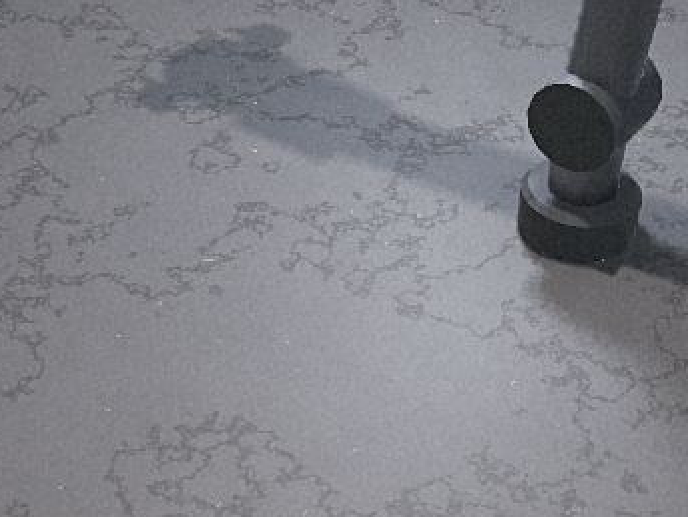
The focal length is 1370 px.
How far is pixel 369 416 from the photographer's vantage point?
2.454 ft

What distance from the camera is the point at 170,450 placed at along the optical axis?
2.383 feet

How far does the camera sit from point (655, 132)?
0.967 m

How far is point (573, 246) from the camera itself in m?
0.842

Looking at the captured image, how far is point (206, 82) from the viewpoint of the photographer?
39.66 inches

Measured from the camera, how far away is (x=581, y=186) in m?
0.832

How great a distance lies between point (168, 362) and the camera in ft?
2.554

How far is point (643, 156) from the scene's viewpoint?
37.16 inches

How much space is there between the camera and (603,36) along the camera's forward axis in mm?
766
